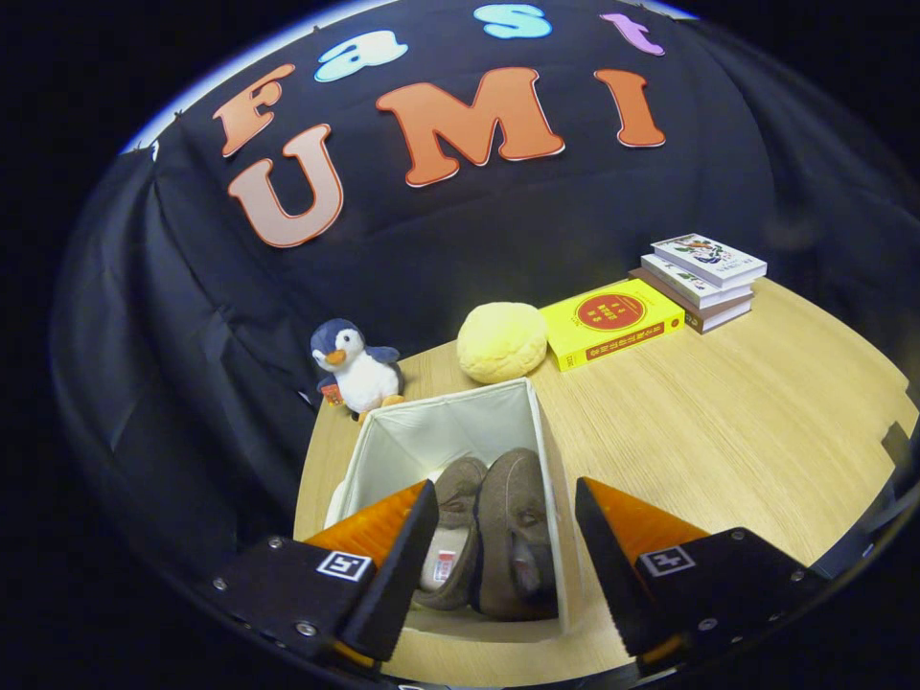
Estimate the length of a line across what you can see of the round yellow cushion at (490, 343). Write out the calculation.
True size ≈ 15.6 cm
Endpoints: (455, 343), (547, 343)
Apparent size = 547 - 455 = 92 px
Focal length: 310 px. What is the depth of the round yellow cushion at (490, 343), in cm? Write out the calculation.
Depth = focal length · true size / apparent size = 310 · 15.6 / 92 = 52.6 cm
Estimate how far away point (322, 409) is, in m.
0.67
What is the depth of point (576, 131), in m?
0.53
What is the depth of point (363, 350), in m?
0.53
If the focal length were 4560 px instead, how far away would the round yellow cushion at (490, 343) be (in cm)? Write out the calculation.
Depth = focal length · true size / apparent size = 4560 · 15.6 / 92 = 773.2 cm
